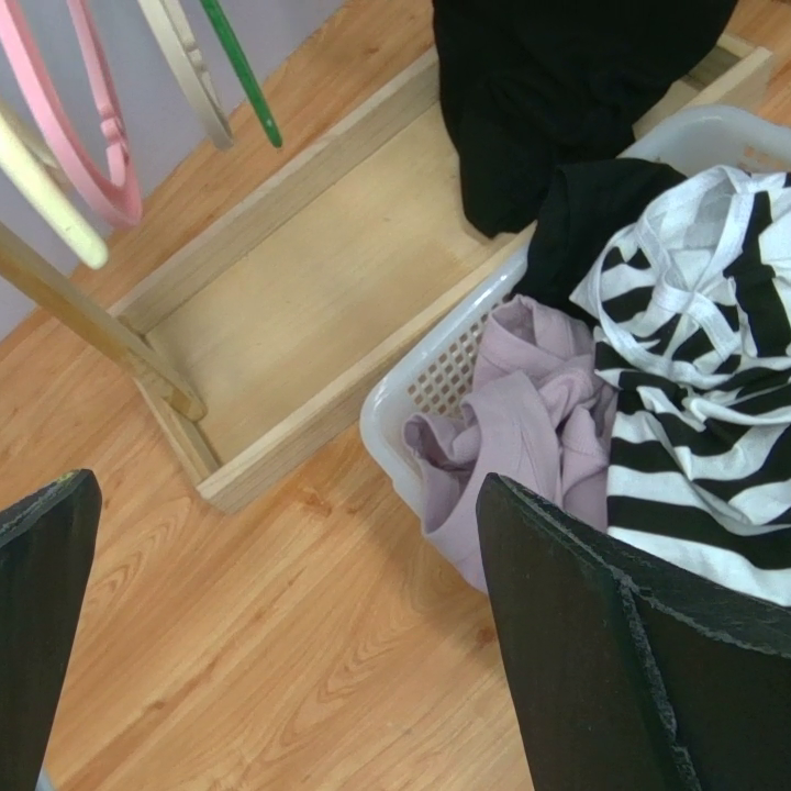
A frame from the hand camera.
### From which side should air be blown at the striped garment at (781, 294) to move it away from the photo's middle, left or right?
left

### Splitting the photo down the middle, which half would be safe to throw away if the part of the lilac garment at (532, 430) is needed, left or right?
left

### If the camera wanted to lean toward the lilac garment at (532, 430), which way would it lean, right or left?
right

